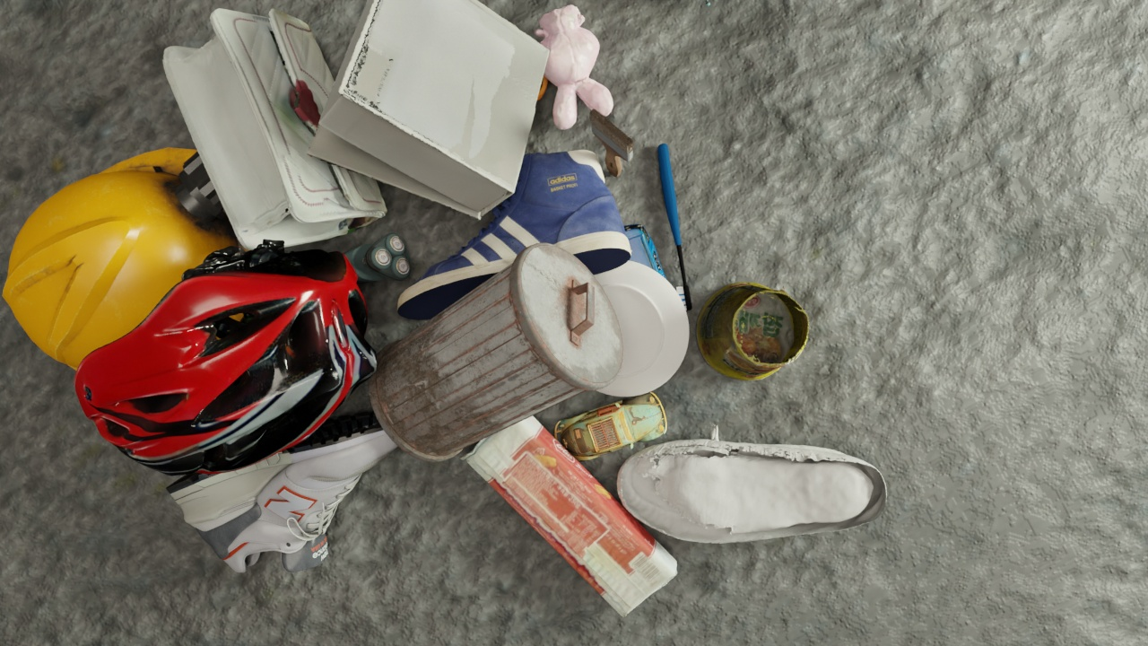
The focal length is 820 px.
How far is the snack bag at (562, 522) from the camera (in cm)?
80.2
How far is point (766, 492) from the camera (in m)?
0.75
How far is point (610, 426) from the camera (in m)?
0.78
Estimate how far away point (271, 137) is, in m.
0.70
